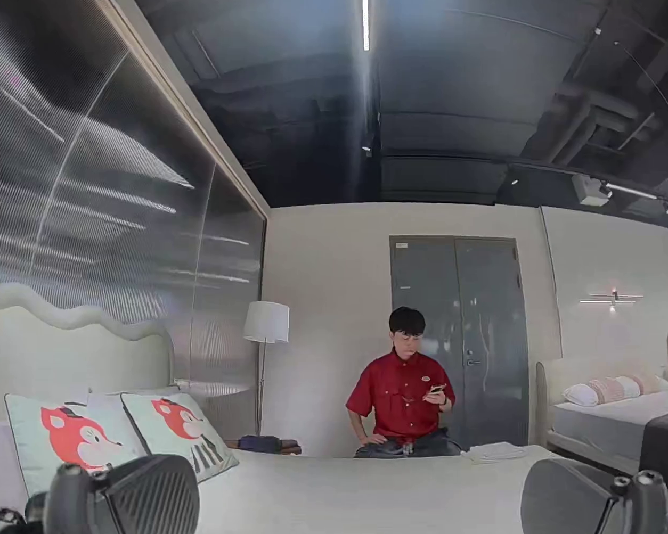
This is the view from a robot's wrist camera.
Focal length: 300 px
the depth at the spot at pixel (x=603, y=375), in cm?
215.1 cm
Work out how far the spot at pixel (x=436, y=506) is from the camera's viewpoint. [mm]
662 mm
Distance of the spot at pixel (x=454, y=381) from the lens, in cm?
265.5 cm
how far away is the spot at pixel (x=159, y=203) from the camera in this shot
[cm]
164.4 cm
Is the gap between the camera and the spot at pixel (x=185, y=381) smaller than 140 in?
yes
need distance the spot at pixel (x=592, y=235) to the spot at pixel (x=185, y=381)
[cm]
449.4 cm
